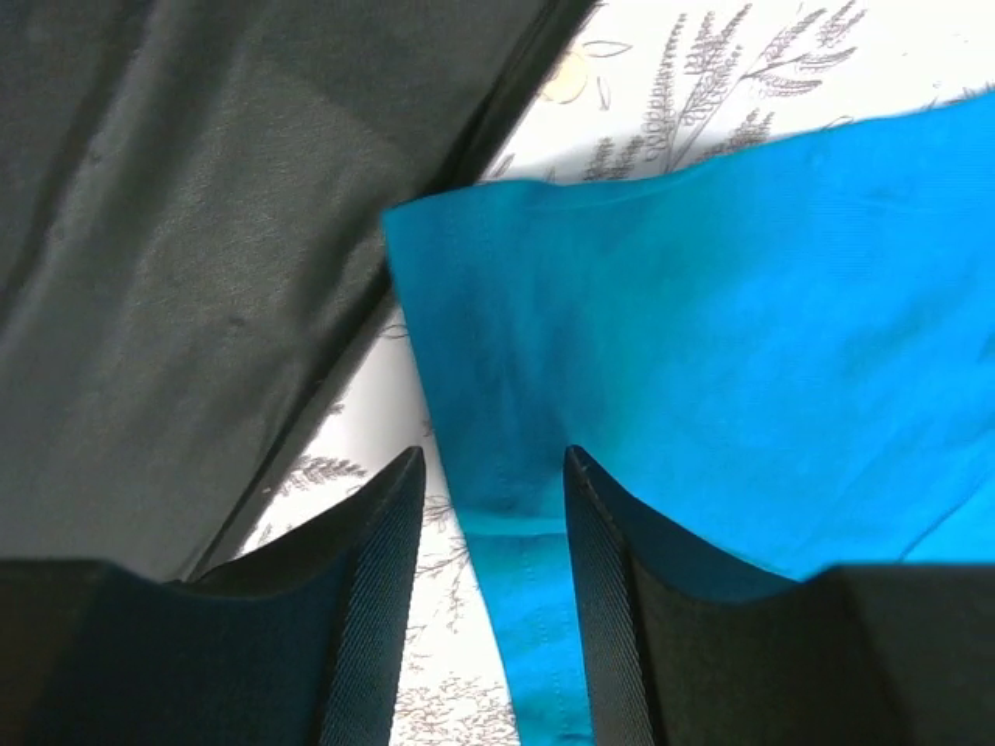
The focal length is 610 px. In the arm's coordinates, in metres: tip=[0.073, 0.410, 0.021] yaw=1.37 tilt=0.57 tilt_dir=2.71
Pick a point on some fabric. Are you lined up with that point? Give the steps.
Fabric: at (757, 327)
Where the gripper would land: (491, 453)
Error right in the picture ≈ 0.066 m
Error up in the picture ≈ 0.030 m
Picture right, in the arm's axes = (cos(yaw), sin(yaw)) = (cos(1.37), sin(1.37)) = (0.199, 0.980)
Picture up, in the arm's axes = (-sin(yaw), cos(yaw)) = (-0.980, 0.199)
Move = error right × picture right + error up × picture up = 0.066 × (0.199, 0.980) + 0.030 × (-0.980, 0.199) = (-0.016, 0.071) m
Goal = tip + move = (0.073, 0.410) + (-0.016, 0.071) = (0.057, 0.481) m
Length of the move = √((-0.016)² + 0.071²) = 0.073 m
Lined up (within 0.02 m)? 0.073 ≥ 0.02, so no
